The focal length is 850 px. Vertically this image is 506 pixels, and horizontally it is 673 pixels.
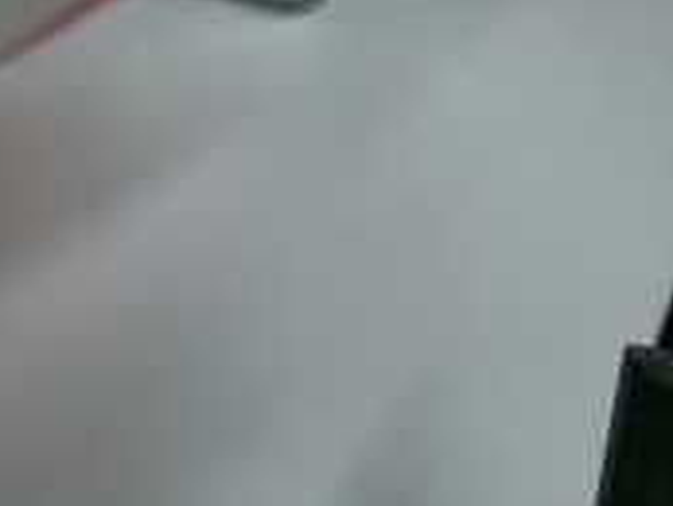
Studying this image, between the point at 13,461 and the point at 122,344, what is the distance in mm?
30

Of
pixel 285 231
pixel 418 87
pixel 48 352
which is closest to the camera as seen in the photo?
pixel 48 352

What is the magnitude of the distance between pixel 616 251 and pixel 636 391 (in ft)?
0.379

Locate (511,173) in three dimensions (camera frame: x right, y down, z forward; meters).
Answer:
(0.041, -0.018, 0.215)

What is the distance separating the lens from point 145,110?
0.194 metres

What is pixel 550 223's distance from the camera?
0.676 feet

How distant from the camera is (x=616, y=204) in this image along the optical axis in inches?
8.57

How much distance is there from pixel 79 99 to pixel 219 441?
0.091 meters

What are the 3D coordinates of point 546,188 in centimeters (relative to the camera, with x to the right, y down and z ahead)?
(4.9, -1.5, 21.4)

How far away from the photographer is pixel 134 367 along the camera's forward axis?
0.148 meters

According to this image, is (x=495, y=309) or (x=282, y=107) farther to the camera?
(x=282, y=107)

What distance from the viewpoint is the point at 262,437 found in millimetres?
146

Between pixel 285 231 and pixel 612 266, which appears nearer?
pixel 285 231

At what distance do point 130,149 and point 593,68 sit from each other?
0.138m

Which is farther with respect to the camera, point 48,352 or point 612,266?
point 612,266

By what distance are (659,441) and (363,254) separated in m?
0.097

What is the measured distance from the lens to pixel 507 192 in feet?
0.688

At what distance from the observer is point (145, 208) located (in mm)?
174

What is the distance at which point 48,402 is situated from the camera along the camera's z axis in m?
0.138

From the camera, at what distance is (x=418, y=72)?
0.232 meters

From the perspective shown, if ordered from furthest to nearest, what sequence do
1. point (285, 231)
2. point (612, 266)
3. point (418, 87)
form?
point (418, 87)
point (612, 266)
point (285, 231)

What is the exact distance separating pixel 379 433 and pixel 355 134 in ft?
0.267

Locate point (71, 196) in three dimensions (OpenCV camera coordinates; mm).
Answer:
(-55, -12, 170)
